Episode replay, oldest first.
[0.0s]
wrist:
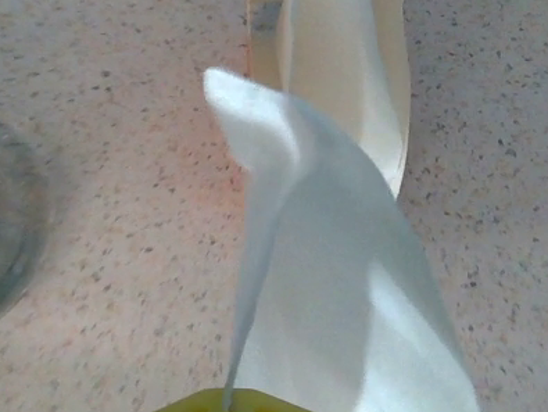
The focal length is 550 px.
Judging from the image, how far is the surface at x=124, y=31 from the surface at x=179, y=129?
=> 64 mm
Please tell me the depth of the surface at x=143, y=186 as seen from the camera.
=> 263 mm
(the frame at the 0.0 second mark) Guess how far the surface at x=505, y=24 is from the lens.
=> 296 mm
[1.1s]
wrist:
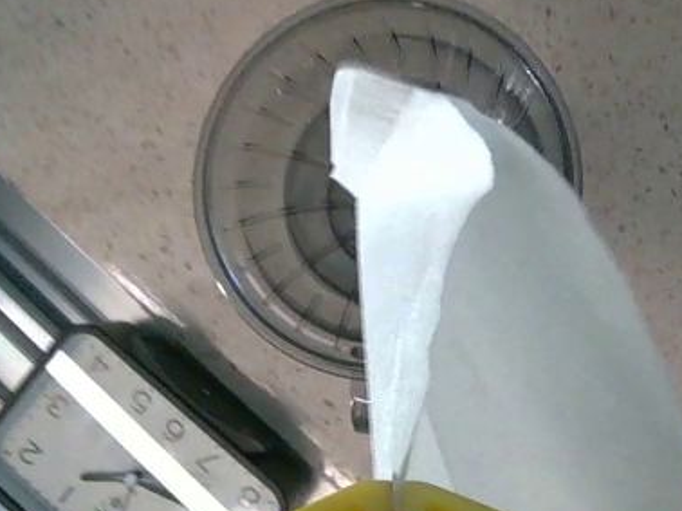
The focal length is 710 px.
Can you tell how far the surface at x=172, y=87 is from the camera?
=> 388 mm
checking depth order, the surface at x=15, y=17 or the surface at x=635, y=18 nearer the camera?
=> the surface at x=635, y=18
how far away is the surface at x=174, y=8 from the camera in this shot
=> 390 mm
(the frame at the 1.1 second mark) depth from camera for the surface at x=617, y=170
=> 340 mm
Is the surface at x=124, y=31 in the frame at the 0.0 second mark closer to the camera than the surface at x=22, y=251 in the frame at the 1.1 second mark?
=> yes
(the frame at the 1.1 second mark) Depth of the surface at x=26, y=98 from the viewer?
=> 405 mm
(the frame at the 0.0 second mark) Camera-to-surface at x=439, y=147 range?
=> 277 mm
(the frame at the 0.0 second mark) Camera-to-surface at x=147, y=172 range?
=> 265 mm
